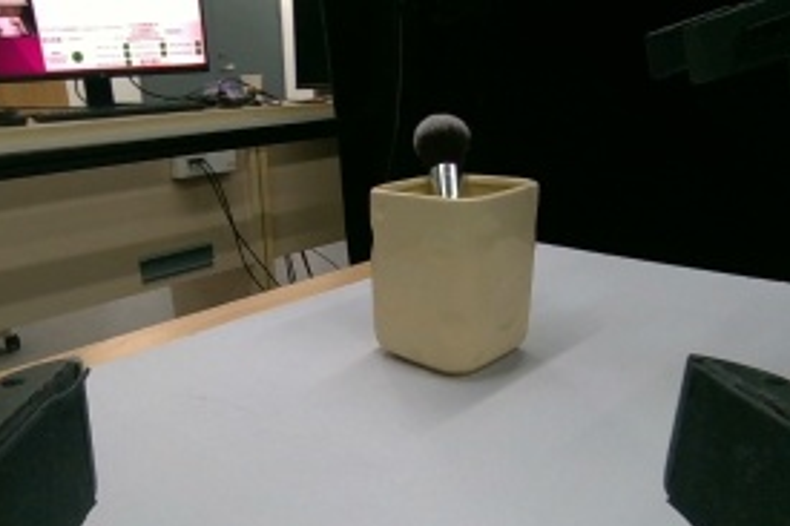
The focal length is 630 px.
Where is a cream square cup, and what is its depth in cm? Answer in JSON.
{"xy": [452, 254], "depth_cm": 34.9}
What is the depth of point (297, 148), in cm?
170.5
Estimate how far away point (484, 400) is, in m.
0.354
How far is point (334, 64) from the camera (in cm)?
147.0
